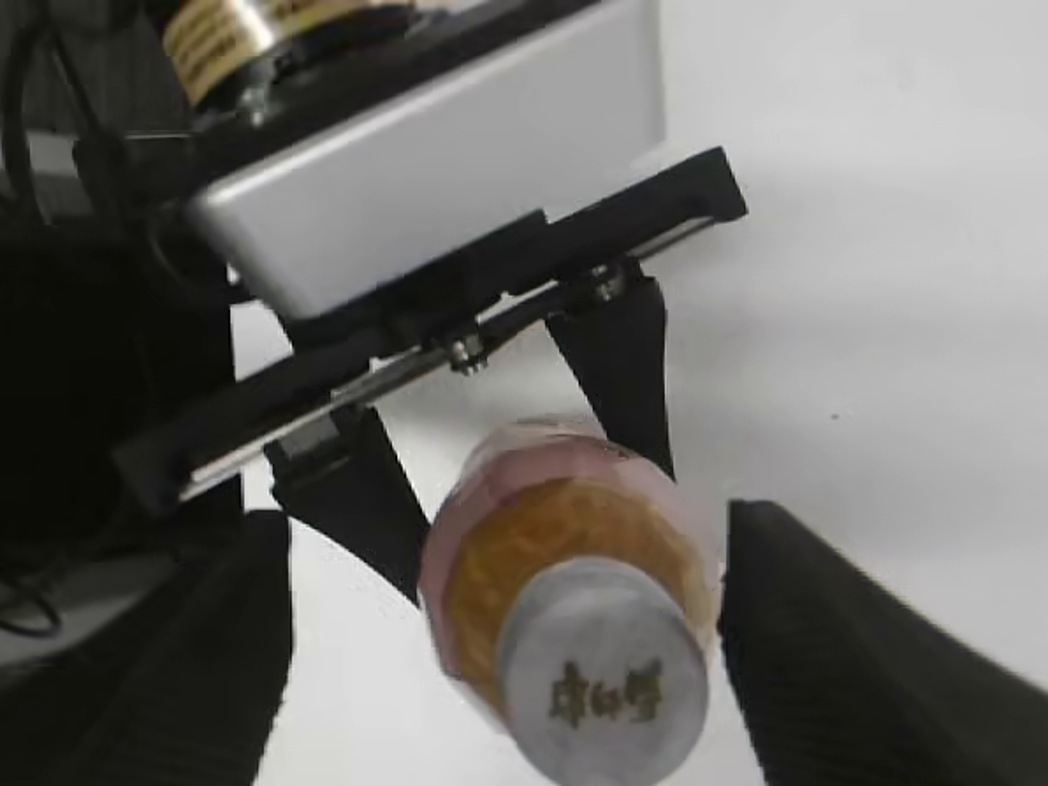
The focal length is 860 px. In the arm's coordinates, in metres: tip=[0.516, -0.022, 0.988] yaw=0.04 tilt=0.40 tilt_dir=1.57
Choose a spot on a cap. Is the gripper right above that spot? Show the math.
Cap: pixel (600, 695)
Going straight down, the gripper lands at: (505, 521)
Gap right in the image ≈ 0.011 m
Gap up in the image ≈ -0.016 m
Image right, in the arm's axes = (cos(yaw), sin(yaw)) = (cos(0.04), sin(0.04)) = (0.999, 0.040)
Image up, in the arm's axes = (-sin(yaw), cos(yaw)) = (-0.040, 0.999)
Move = gap right × image right + gap up × image up = 0.011 × (0.999, 0.040) + (-0.016) × (-0.040, 0.999) = (0.012, -0.016) m
Target = tip + move = (0.516, -0.022) + (0.012, -0.016) = (0.528, -0.038) m
Length of the move = √(0.012² + (-0.016)²) = 0.02000 m
Lined up (within 0.02 m)? 0.02000 ≥ 0.02, so no
